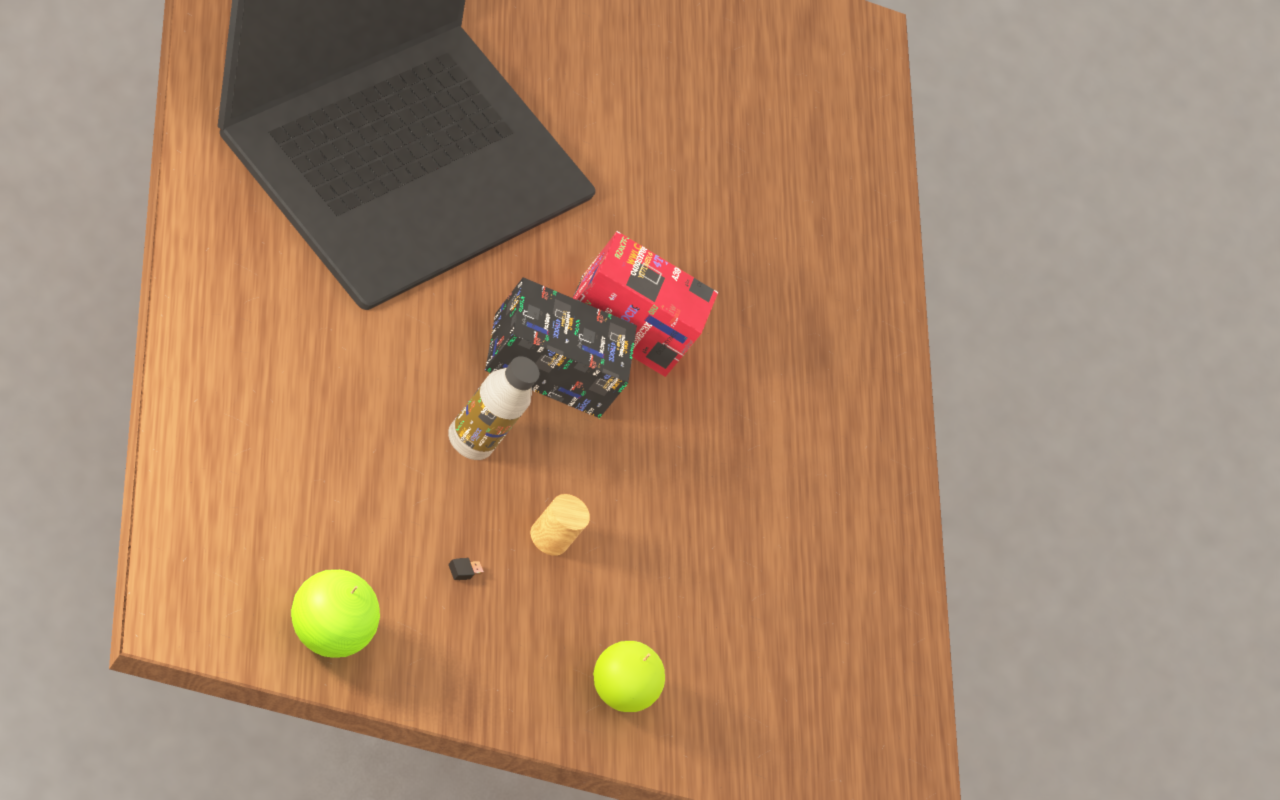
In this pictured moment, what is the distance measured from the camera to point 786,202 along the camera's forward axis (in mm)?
4244

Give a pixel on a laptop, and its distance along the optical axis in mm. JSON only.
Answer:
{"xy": [387, 137], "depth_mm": 4005}

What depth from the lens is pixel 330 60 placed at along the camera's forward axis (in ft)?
13.102

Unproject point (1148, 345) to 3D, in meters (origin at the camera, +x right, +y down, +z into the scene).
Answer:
(0.685, -0.073, 5.359)

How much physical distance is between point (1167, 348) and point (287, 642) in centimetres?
206.6

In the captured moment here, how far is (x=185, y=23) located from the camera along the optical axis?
398.2 cm

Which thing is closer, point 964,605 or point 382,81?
point 382,81

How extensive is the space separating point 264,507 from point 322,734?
2.390 ft

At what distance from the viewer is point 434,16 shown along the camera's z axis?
4.100 meters

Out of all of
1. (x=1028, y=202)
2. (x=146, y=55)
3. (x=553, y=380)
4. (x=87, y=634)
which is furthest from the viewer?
(x=1028, y=202)

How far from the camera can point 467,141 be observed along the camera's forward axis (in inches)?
159.62

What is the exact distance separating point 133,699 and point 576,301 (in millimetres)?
726

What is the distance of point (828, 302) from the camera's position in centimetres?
418.7

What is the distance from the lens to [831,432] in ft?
13.388

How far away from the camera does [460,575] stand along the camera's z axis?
3733mm

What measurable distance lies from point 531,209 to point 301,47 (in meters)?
0.292

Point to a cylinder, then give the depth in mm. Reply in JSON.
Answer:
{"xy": [560, 524], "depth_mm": 3777}

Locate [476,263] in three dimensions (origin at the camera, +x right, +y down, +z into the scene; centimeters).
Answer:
(-16.4, -13.7, 398.2)

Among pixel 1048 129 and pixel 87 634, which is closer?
pixel 87 634
